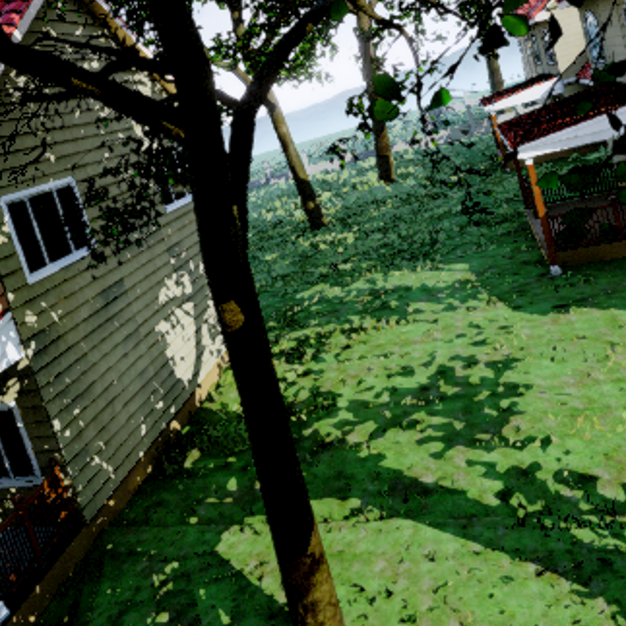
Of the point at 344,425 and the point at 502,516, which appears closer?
the point at 502,516

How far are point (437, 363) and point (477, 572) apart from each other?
18.0ft

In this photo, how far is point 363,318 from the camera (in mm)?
16198

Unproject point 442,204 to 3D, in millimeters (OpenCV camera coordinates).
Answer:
(5253, -4675, 26488)

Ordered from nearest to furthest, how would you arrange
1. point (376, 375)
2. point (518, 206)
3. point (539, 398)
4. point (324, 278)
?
1. point (539, 398)
2. point (376, 375)
3. point (324, 278)
4. point (518, 206)

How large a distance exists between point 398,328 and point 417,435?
4.67 metres

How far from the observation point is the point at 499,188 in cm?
2623

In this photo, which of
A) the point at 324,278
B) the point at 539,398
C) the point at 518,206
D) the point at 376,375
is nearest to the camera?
the point at 539,398

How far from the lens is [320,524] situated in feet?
29.7

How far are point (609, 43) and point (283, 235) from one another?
1565cm

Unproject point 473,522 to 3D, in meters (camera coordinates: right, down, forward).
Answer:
(1.87, 2.45, 8.48)

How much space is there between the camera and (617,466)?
8943 millimetres

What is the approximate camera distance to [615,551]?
25.0 feet

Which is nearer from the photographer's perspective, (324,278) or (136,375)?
(136,375)

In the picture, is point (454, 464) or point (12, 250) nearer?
point (12, 250)

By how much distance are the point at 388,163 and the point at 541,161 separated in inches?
320

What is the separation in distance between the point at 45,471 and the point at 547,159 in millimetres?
26430

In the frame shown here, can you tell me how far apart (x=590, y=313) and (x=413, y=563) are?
7.37 meters

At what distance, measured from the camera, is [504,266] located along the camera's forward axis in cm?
1722

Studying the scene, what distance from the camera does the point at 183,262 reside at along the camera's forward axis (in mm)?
13878

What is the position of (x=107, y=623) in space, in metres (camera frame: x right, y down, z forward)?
(-2.64, 3.83, 8.23)

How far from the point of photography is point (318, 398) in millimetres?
12319

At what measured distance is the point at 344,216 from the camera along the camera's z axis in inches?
1174
